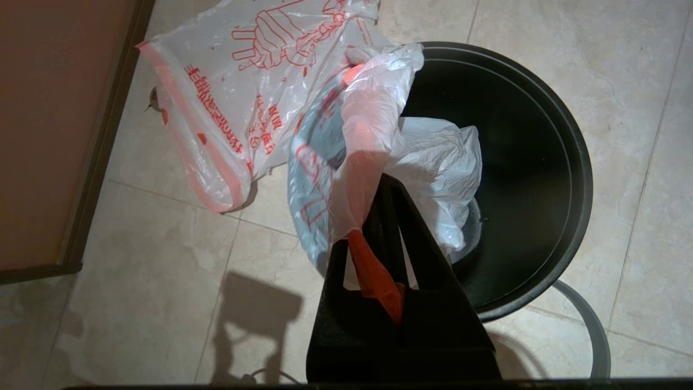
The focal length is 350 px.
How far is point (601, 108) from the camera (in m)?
0.513
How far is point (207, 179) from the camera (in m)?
0.606
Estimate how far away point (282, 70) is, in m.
0.584
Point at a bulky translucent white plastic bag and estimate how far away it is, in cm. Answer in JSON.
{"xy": [246, 61], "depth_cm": 59.9}
